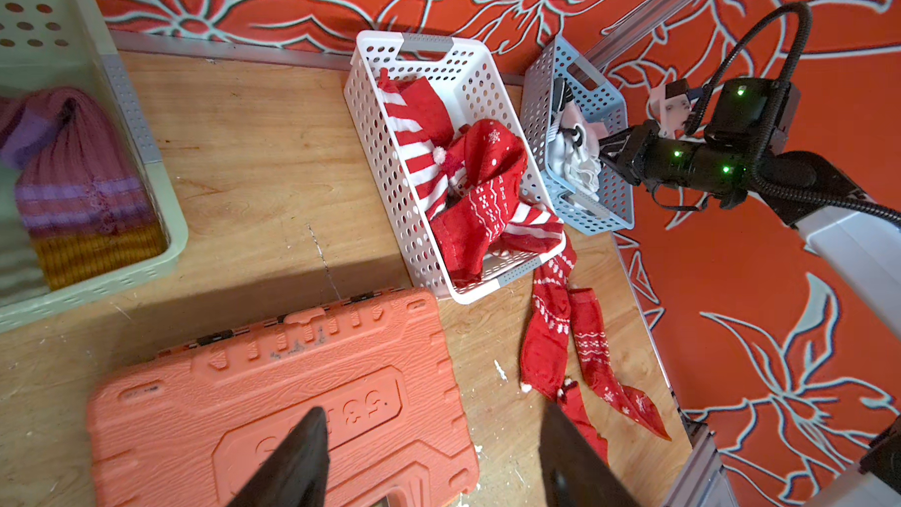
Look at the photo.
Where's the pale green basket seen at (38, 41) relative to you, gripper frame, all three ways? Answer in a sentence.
That's 30.5 centimeters to the left, 9.5 centimeters up and 23.0 centimeters forward.
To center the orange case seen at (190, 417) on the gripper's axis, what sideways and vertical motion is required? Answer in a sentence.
The in-plane displacement from the gripper axis to the orange case seen at (190, 417) amounts to 16.3 centimeters to the left and 11.7 centimeters down.
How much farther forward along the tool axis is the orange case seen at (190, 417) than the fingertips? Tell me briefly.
Around 8.6 centimeters to go.
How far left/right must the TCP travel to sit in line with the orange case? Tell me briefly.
16.3 centimeters to the left.
